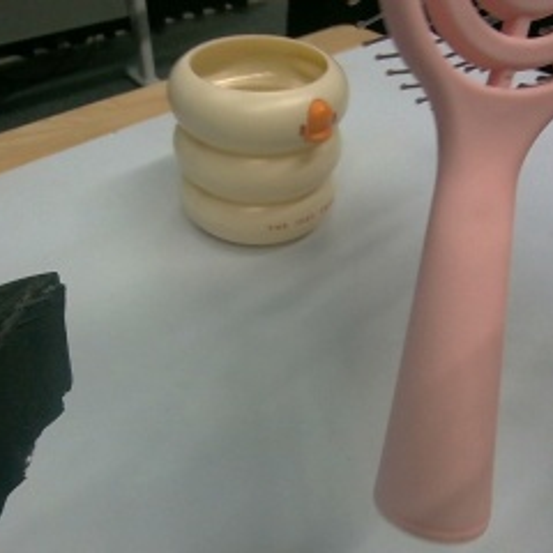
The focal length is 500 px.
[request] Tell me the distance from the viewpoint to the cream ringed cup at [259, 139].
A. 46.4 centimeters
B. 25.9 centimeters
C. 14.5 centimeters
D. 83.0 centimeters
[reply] B. 25.9 centimeters
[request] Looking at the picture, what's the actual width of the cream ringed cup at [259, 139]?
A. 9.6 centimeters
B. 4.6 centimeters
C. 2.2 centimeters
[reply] A. 9.6 centimeters
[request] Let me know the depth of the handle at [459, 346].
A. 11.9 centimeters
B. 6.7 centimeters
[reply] A. 11.9 centimeters
